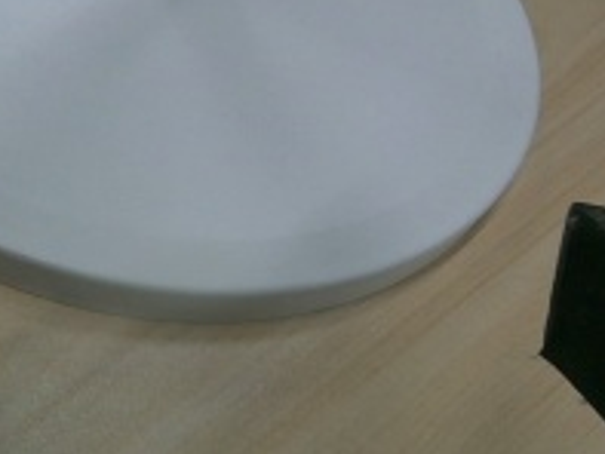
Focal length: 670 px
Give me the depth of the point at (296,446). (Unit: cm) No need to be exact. About 13 centimeters.
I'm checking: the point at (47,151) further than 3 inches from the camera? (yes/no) Yes.
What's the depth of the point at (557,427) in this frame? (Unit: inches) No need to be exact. About 6 inches.
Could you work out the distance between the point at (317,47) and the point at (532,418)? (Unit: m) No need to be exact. About 0.10 meters.
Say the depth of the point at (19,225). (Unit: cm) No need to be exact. About 12 centimeters.
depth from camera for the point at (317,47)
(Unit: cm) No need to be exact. About 17 centimeters.
